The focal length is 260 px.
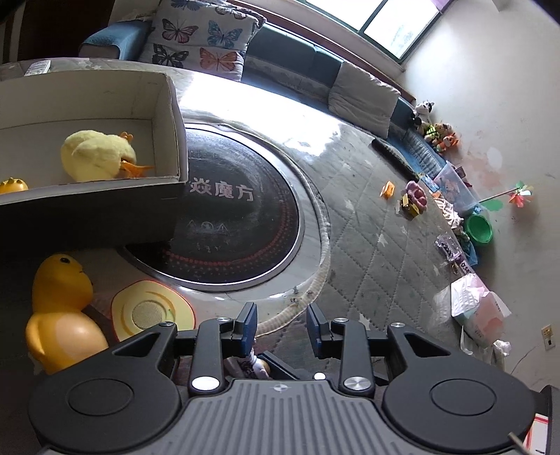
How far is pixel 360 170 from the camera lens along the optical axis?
47.7cm

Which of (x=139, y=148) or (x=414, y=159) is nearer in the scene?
(x=139, y=148)

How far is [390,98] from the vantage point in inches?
68.83

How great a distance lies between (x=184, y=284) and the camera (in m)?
0.199

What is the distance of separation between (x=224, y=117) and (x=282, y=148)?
106 mm

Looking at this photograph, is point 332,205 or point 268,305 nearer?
point 268,305

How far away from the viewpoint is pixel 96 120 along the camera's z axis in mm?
229

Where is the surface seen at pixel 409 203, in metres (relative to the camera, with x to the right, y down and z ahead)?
(0.252, -0.082, 0.468)

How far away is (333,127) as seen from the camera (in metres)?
0.550

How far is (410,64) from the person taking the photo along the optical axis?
2186mm

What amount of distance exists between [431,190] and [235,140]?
1680mm

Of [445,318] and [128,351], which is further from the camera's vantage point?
[445,318]

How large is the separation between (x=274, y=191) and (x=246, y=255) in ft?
0.357

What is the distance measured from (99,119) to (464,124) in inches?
101.15

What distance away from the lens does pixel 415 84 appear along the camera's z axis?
217.2cm

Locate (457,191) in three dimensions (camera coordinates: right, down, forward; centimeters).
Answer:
(131.5, -40.1, 160.0)

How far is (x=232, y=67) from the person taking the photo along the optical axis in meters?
1.196
